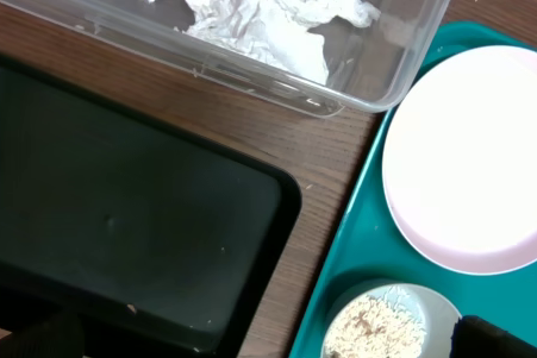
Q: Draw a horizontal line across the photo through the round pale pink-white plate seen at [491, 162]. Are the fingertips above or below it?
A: below
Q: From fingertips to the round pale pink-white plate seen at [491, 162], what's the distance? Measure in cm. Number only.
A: 30.9
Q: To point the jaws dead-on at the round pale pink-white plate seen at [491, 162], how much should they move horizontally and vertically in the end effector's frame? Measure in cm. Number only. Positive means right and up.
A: (19.1, -4.9)
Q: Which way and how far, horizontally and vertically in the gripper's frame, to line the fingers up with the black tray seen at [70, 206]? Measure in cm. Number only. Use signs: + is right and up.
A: (-16.0, -7.4)
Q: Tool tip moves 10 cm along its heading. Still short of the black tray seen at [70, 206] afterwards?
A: yes
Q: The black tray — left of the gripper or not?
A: yes
